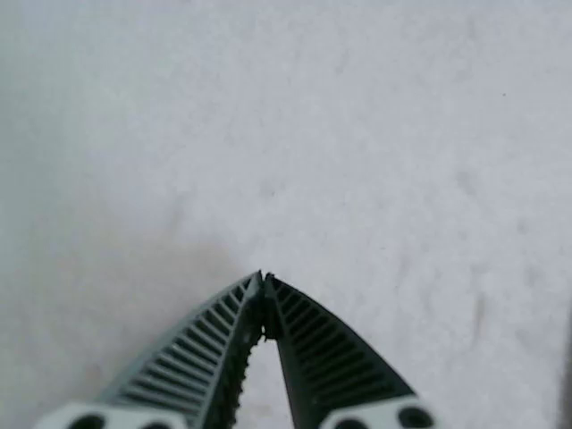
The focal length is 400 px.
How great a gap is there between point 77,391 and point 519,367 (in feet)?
0.49

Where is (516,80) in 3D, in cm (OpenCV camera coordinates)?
(9.5, -5.6, 16.8)

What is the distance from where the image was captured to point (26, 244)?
0.443ft

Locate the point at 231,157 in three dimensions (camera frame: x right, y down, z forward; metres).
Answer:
(-0.020, -0.022, 0.149)

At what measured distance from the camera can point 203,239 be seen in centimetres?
14.1

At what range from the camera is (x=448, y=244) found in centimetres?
15.0

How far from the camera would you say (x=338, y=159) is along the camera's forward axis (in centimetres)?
15.3

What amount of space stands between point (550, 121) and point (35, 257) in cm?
20.1

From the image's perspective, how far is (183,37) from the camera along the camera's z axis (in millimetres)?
157

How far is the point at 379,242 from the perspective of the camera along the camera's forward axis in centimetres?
14.8

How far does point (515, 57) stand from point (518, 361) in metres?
0.12

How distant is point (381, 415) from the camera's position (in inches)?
2.87

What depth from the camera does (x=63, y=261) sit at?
0.14 m

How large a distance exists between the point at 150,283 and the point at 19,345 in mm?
44

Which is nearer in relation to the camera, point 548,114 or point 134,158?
point 134,158

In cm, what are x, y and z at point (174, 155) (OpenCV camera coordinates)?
(-4.1, -2.2, 14.7)

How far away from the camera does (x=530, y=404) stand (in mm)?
141

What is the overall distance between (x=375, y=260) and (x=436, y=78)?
80 millimetres

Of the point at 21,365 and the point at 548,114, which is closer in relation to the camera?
the point at 21,365

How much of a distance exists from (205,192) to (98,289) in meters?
0.05

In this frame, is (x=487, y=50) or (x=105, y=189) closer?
(x=105, y=189)
